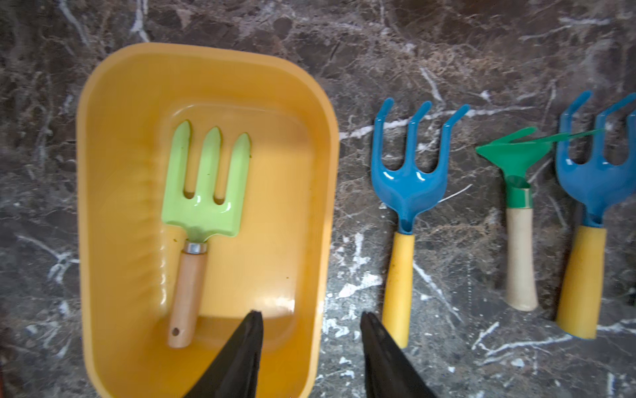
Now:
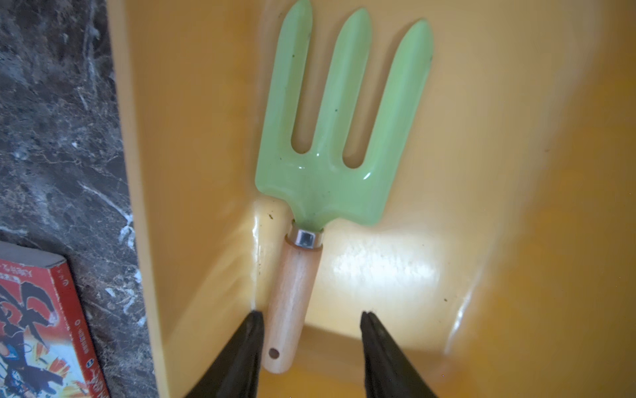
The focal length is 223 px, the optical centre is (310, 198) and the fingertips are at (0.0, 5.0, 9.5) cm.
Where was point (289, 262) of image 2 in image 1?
[184, 264]
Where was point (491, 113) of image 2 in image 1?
[283, 173]
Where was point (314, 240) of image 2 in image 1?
[199, 248]
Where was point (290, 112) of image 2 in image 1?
[181, 177]
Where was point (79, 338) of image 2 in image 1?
out of view
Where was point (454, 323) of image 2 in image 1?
[294, 292]
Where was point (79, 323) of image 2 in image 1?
out of view
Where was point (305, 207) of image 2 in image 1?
[194, 229]
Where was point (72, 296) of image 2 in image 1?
out of view
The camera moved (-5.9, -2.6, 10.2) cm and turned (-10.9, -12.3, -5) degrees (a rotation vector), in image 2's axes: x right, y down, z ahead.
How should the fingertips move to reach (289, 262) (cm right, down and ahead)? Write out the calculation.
In image 1: (184, 264)
Lens distortion: small, but non-square pixels can throw off triangulation
Estimated depth: about 12.1 cm
Right of the camera: about -1.2 cm
Down from the camera: about 3.2 cm
From the fingertips = (right, down, depth) - fingertips = (-1.2, 3.2, 12.1) - (0.0, 5.0, 9.5) = (-1.2, -1.8, 2.6) cm
Would the fingertips close on that exact spot? no
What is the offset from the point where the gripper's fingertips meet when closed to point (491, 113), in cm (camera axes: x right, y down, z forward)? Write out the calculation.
In image 1: (283, 173)
Lens distortion: small
With the camera's turn undone = (283, 173) rotated by (10.9, 12.3, 5) degrees = (335, 128)
Shift in x = 335 - 491 = -156 px
Pixels from centre = 335 - 310 = 25 px
Depth = (focal length * move right - pixels from centre * move ahead) / shift = (223 * (-5.9) - 25 * 10.2) / (-156) = (-1315.7 - 255) / (-156) = -1570.7 / (-156) = 10.1 cm
Right of the camera: about 8.2 cm
Down from the camera: about -3.6 cm
From the fingertips = (right, down, depth) - fingertips = (8.2, -3.6, 10.1) - (0.0, 5.0, 9.5) = (8.2, -8.6, 0.6) cm
Would the fingertips close on that exact spot? no
